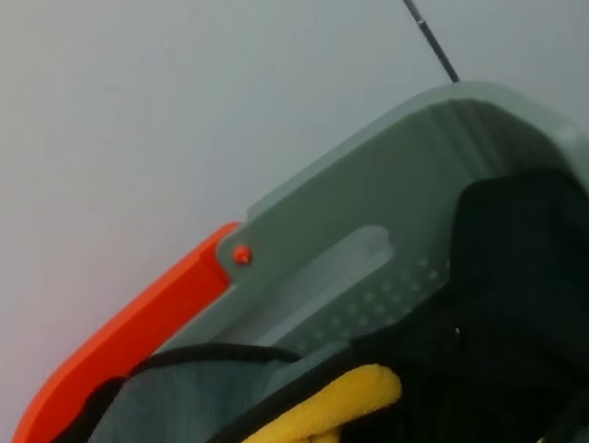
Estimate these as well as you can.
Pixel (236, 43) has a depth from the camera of 31.3 cm.
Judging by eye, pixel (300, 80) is 31.8 cm from the camera.
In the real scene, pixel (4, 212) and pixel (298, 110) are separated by 10.9 cm, point to point.
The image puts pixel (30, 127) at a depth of 29.5 cm.
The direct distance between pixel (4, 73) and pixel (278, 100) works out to 9.5 cm.
